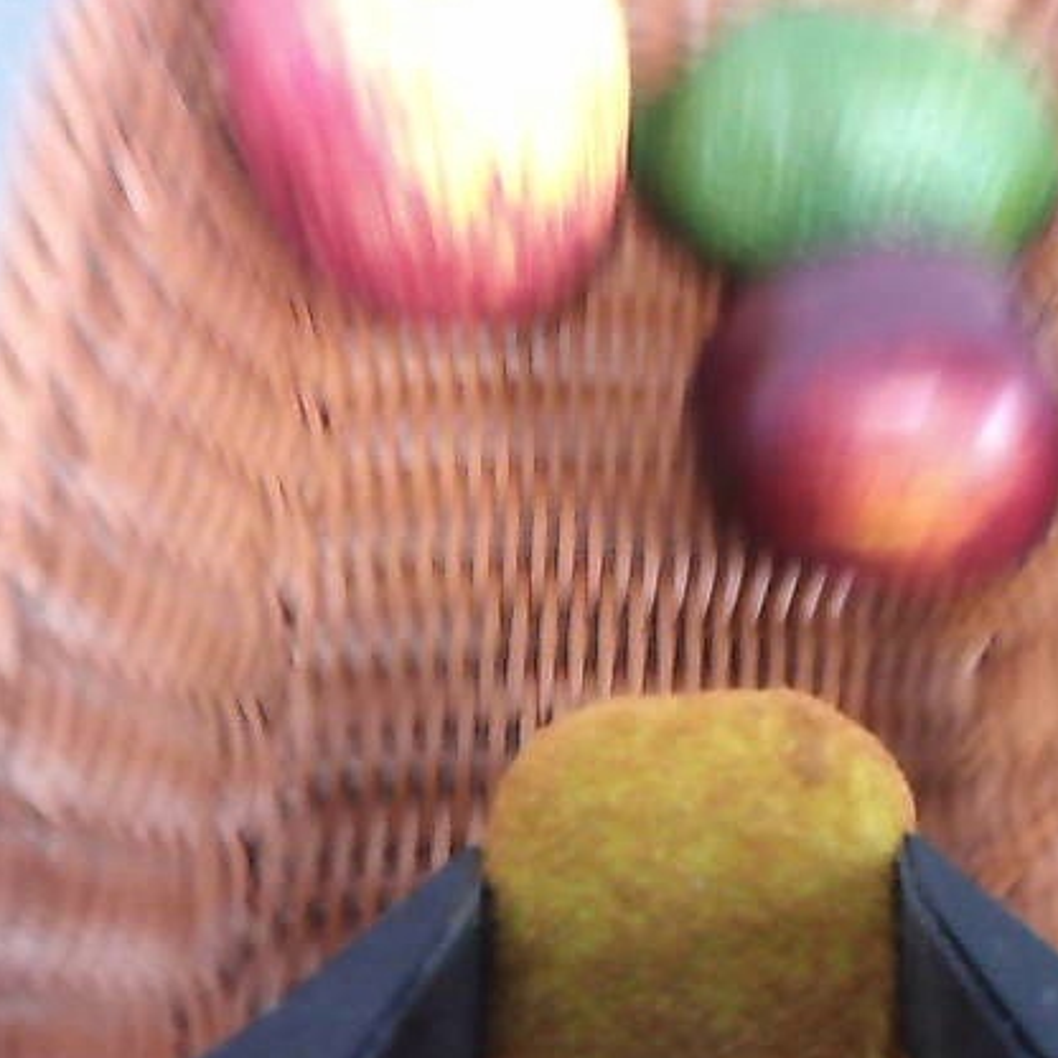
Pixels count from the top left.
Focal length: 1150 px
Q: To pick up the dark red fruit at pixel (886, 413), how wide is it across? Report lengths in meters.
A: approximately 0.057 m
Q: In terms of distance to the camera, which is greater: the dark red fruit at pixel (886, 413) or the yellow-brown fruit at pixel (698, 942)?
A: the dark red fruit
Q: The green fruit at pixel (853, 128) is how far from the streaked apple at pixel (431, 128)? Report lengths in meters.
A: approximately 0.072 m
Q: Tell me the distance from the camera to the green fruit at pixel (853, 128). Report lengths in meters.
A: approximately 0.201 m
